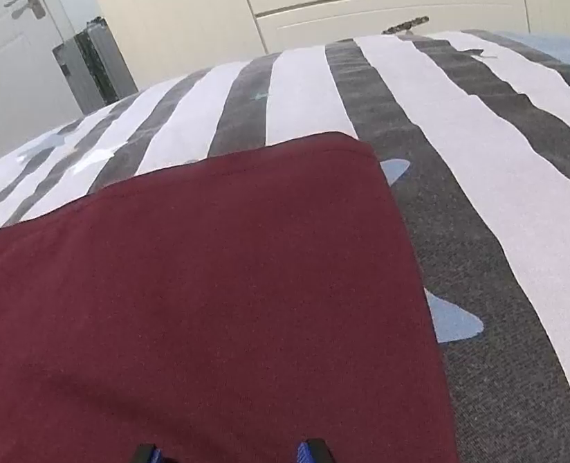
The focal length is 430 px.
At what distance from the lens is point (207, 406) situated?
120 mm

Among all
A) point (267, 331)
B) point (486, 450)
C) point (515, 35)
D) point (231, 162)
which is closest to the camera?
point (486, 450)

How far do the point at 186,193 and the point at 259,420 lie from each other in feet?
0.499

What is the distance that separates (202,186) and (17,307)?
0.121 m

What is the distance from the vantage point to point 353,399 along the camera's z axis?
112 mm

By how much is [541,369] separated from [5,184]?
0.563 metres

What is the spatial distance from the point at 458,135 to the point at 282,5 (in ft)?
3.225

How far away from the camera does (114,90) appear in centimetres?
127.0

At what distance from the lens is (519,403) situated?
9.7 centimetres

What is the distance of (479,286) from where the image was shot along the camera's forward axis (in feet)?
0.452

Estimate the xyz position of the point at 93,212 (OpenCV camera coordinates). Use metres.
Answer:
(-0.117, -0.016, 0.247)

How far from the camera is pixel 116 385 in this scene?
0.133 meters

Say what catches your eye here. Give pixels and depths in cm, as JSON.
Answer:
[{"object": "lever handle", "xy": [34, 1], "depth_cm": 141.3}, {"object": "maroon knit garment", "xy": [173, 308], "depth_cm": 15.9}]

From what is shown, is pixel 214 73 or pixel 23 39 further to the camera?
pixel 23 39

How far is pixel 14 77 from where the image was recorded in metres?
1.591

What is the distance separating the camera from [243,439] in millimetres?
108

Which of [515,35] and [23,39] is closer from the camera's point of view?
[515,35]

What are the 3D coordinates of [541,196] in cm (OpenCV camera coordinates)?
(11.9, -2.4, 17.4)
